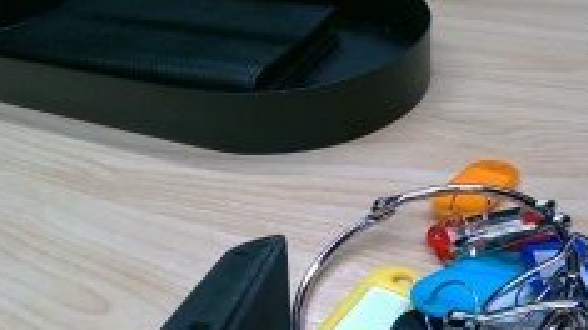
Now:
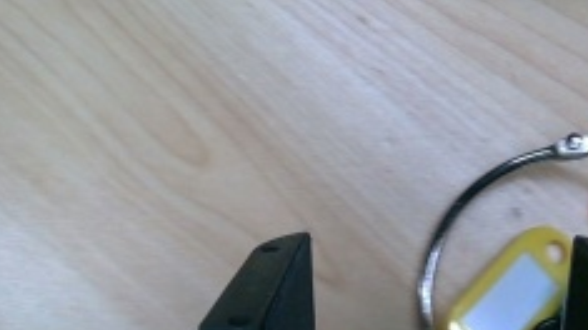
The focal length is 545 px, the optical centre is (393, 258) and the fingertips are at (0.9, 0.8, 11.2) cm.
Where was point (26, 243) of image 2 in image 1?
out of view
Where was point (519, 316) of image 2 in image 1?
[381, 322]
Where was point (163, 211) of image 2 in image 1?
out of view
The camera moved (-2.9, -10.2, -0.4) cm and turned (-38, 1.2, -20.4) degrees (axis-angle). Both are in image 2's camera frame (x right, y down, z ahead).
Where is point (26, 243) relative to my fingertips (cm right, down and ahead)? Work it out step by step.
Match in image 1: out of view, so can't triangulate
Depth ~ 13.7 cm
Right of the camera = (x - centre x) * depth / focal length = (26 - 393) * 13.7 / 545 = -9.2 cm
Down from the camera = (y - centre y) * depth / focal length = (243 - 258) * 13.7 / 545 = -0.4 cm
Offset = (right, down, depth) - fingertips = (-9.2, -0.4, 13.7) - (0.9, 0.8, 11.2) = (-10.1, -1.2, 2.5) cm
Would the fingertips close on that exact spot? no
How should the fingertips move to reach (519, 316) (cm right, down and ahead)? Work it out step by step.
Match in image 1: (381, 322)
Lens distortion: small
Corrected for the turn = (381, 322) rotated by (38, -1.2, 20.4) degrees = (415, -77)
Shift in y = -77 - 316 = -393 px
Pixels from centre = -77 - 258 = -335 px
Depth = (focal length * move down - pixels from centre * move ahead) / shift = (545 * (-10.2) - (-335) * (-0.4)) / (-393) = (-5559 - 134) / (-393) = -5693 / (-393) = 14.5 cm
Right of the camera = (x - centre x) * depth / focal length = (519 - 393) * 14.5 / 545 = 3.4 cm
Down from the camera = (y - centre y) * depth / focal length = (316 - 258) * 14.5 / 545 = 1.5 cm
Offset = (right, down, depth) - fingertips = (3.4, 1.5, 14.5) - (0.9, 0.8, 11.2) = (2.5, 0.7, 3.3) cm
Would the fingertips close on that exact spot? no
